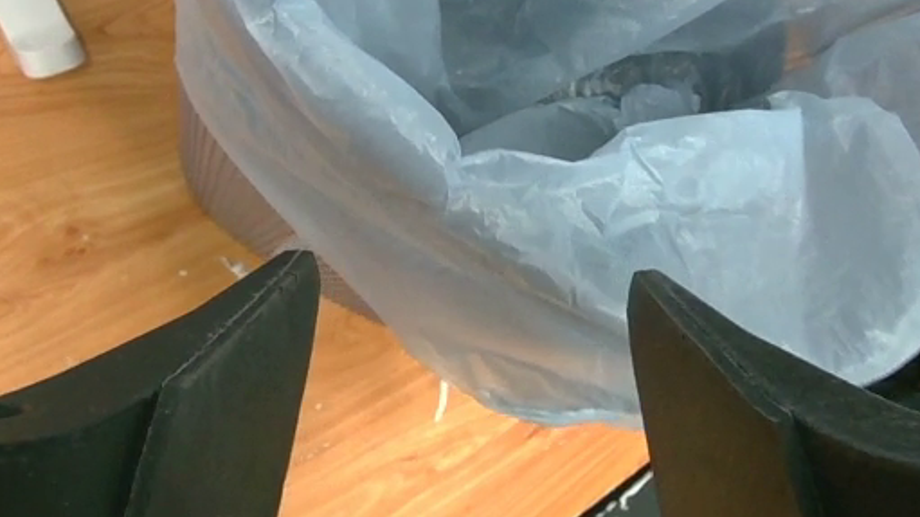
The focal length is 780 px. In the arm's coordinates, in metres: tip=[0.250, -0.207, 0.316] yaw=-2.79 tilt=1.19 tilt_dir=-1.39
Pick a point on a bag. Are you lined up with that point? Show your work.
Bag: pixel (632, 99)
Where the gripper would land, going straight down: (252, 352)
Error right in the picture: about 0.123 m
Error up in the picture: about 0.101 m
Picture right, in the arm's axes = (cos(yaw), sin(yaw)) = (cos(-2.79), sin(-2.79)) = (-0.939, -0.344)
Picture up, in the arm's axes = (-sin(yaw), cos(yaw)) = (0.344, -0.939)
Move = error right * picture right + error up * picture up = 0.123 * (-0.939, -0.344) + 0.101 * (0.344, -0.939) = (-0.081, -0.137) m
New position = tip + move = (0.250, -0.207) + (-0.081, -0.137) = (0.169, -0.344) m
Distance to move = sqrt((-0.081)^2 + (-0.137)^2) = 0.159 m
Lined up (within 0.02 m)? 0.159 >= 0.02, so no
